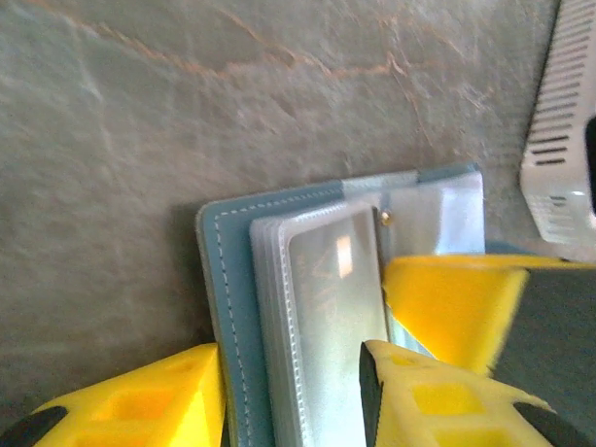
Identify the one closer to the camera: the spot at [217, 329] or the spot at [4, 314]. spot at [4, 314]
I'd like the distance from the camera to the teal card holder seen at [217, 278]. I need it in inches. 3.4
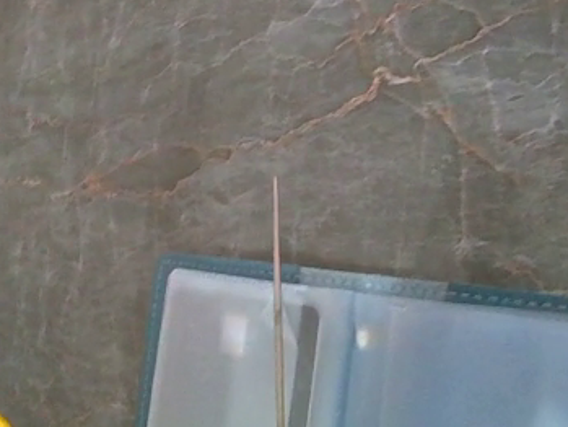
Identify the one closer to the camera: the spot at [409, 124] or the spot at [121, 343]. spot at [409, 124]
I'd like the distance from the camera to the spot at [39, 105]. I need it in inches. 11.0
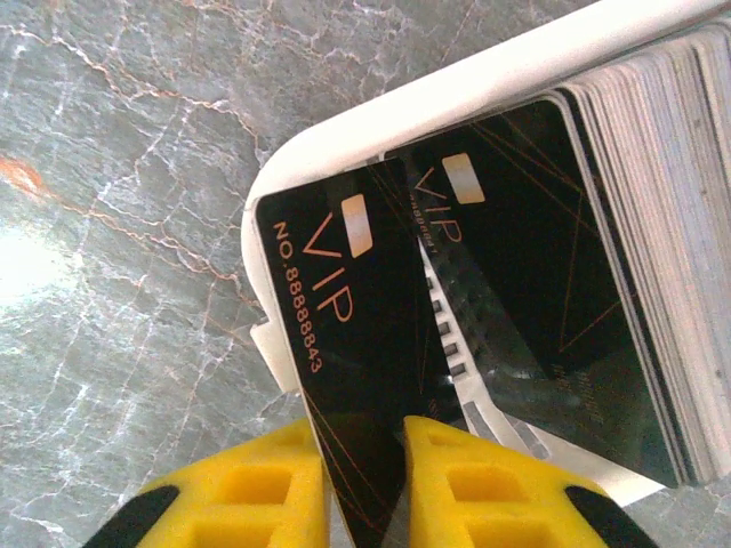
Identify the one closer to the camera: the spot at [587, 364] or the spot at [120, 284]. spot at [587, 364]
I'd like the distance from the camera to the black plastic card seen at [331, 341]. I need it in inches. 2.8
